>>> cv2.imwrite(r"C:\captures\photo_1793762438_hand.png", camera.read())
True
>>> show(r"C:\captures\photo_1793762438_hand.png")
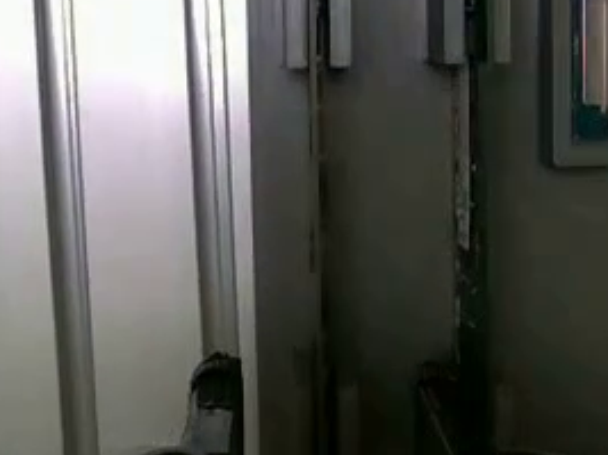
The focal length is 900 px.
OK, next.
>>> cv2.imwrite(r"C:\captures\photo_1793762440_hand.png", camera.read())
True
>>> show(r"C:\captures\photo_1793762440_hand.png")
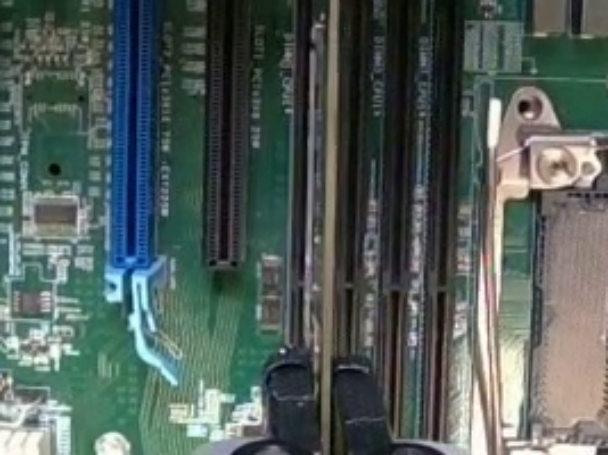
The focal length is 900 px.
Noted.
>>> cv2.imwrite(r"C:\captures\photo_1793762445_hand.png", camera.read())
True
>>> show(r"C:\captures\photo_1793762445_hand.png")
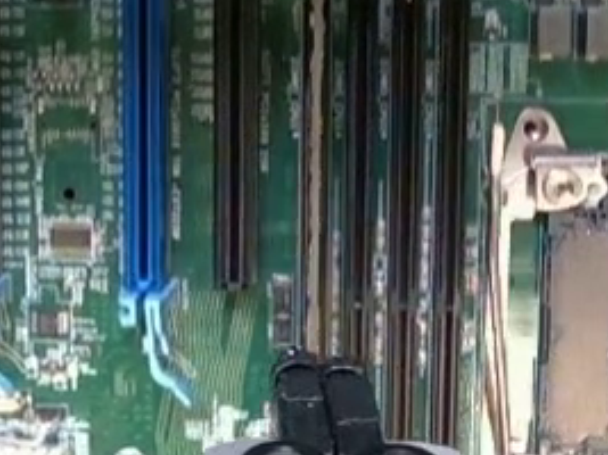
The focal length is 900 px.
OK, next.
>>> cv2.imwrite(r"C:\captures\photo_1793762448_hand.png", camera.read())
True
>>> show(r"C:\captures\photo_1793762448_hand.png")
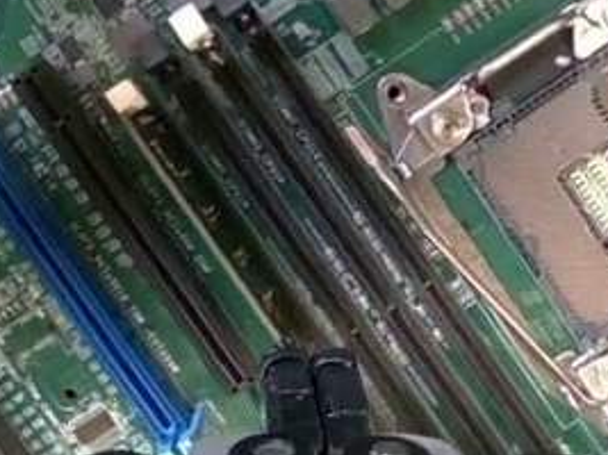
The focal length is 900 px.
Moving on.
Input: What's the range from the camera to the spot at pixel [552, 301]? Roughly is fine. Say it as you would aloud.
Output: twenty-two centimetres
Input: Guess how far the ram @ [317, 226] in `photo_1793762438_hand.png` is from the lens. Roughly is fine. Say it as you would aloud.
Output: twenty-three centimetres
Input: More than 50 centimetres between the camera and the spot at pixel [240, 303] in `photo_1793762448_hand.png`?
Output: no
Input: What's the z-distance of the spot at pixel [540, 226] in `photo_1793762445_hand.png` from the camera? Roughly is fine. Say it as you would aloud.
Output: twenty-one centimetres
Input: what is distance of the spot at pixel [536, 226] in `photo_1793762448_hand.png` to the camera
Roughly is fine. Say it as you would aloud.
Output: twenty-one centimetres
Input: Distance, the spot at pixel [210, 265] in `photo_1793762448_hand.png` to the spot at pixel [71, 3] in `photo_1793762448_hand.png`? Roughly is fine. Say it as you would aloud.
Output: seven centimetres
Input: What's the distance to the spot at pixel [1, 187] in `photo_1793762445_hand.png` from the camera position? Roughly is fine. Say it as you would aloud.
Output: twenty-one centimetres
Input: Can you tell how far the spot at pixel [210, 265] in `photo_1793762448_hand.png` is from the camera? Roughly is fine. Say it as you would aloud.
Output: twenty-two centimetres
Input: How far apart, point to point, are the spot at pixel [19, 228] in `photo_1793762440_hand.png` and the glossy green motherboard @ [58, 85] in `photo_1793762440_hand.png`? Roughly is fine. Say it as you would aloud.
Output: three centimetres
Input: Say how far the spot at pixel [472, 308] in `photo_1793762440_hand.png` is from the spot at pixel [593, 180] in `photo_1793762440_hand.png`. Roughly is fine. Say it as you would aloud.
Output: four centimetres
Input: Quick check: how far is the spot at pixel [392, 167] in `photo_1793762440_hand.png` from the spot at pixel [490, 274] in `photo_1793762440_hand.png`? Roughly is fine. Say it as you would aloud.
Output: three centimetres
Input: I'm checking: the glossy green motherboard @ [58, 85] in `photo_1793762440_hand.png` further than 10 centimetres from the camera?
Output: yes
